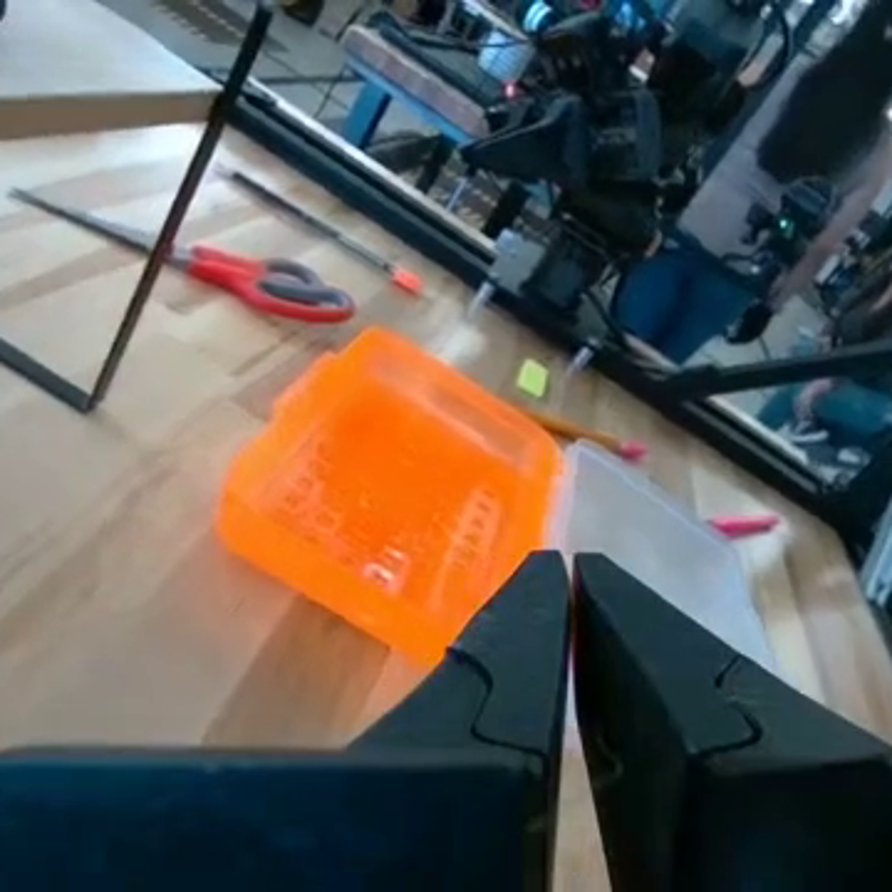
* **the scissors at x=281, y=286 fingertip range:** 43.6 centimetres.
